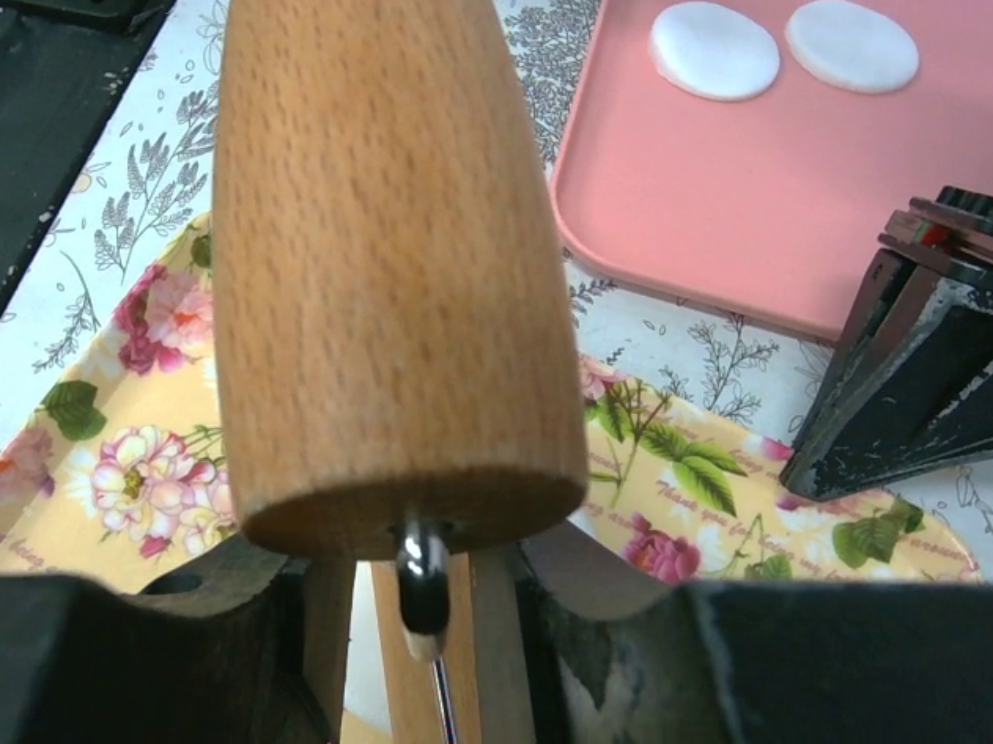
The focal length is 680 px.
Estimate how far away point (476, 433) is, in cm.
6.6
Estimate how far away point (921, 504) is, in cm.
23.8
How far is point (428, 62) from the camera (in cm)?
7.9
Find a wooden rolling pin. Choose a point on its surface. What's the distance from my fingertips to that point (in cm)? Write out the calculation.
Where the fingertips would meet: at (410, 458), depth ≈ 14.9 cm
Wooden rolling pin: at (400, 367), depth ≈ 6.7 cm
Forward = object depth − fingertip depth = 6.7 − 14.9 = -8.2 cm
Right of the fingertips ≈ -0.1 cm
Down from the fingertips ≈ -1.9 cm
Straight-line distance = √(forward² + right² + down²) = √((-8.2)² + (-0.1)² + (-1.9)²) = 8.4 cm
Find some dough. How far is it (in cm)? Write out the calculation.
Pixel: (855, 47)
Opposite edges: (788, 25), (916, 68)
Size in the image = √((916 − 788)² + (68 − 25)²) = 135 px
Actual size ≈ 6.3 cm
Distance from the camera = focal length × actual size ÷ size in the image = 680 × 6.3 ÷ 135 = 31.7 cm
